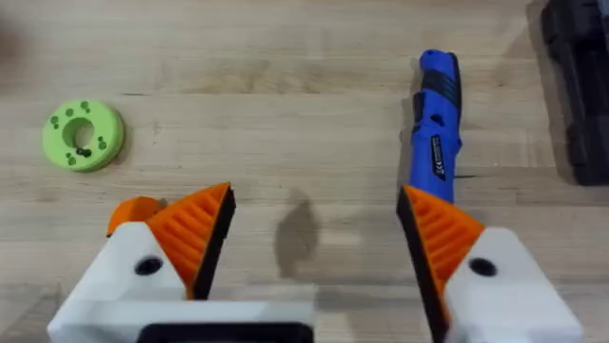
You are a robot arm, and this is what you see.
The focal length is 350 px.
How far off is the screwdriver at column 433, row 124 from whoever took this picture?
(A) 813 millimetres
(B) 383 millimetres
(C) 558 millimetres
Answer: (B)
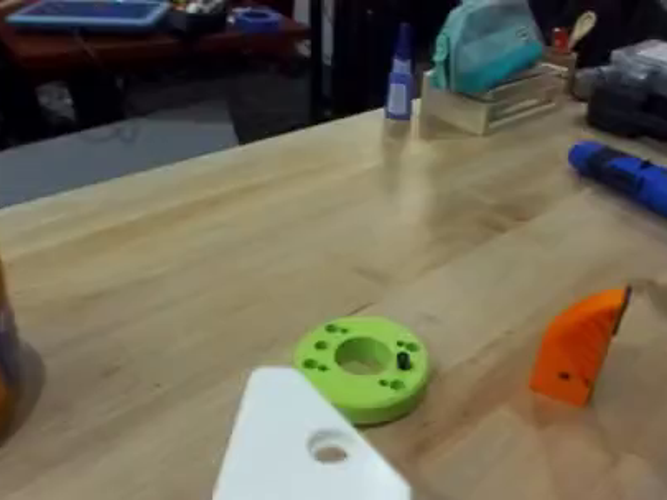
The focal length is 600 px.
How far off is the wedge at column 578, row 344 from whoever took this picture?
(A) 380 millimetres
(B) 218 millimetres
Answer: (A)
